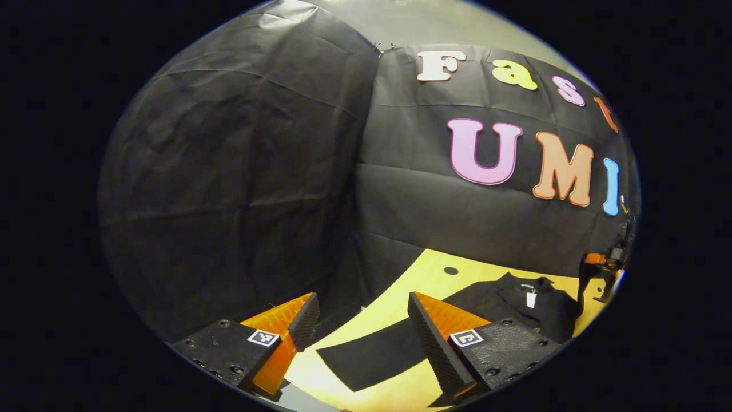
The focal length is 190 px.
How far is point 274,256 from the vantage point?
0.450 m

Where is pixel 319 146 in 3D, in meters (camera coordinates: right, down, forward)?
(-0.153, -0.232, 0.563)

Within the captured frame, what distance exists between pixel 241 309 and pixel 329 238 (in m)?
0.444

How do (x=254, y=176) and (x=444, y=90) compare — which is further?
(x=444, y=90)

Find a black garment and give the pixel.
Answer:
[514,303]

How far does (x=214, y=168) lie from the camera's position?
10.95 inches

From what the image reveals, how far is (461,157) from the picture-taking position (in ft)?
1.994

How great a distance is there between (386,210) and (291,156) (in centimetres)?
47.4

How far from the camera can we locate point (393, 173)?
751 mm

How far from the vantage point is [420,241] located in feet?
2.407

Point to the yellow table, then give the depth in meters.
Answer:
(423, 274), 0.484 meters

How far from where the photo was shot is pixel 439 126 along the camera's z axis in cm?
64.5

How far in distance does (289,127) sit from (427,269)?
63.6cm

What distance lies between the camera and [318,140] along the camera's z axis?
21.66 inches

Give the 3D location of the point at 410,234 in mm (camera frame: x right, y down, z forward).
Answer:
(191, 132, 751)

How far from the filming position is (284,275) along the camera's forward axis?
484 millimetres

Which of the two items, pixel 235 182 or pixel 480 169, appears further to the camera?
pixel 480 169

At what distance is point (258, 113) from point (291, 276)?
54.8 centimetres

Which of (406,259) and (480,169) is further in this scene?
(406,259)
